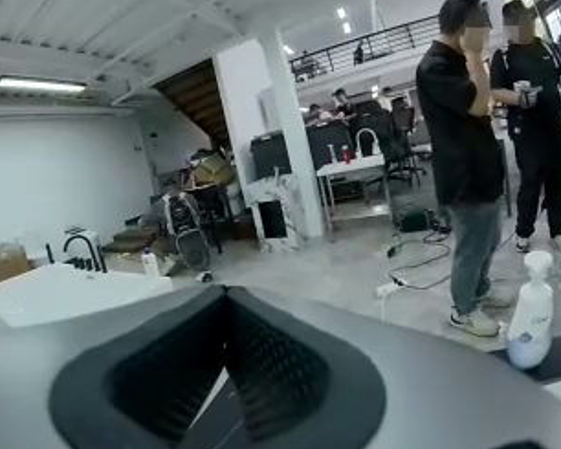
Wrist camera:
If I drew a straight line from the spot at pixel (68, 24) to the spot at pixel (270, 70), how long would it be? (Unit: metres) 2.330 metres or so.
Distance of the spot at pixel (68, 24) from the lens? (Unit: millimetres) Estimated at 1770 millimetres.
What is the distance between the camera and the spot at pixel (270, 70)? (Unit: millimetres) I'd say 2913 millimetres.
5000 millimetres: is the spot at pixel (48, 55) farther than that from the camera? No.
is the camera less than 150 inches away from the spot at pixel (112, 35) Yes.
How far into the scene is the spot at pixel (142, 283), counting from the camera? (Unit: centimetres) It's about 143.5 centimetres away.
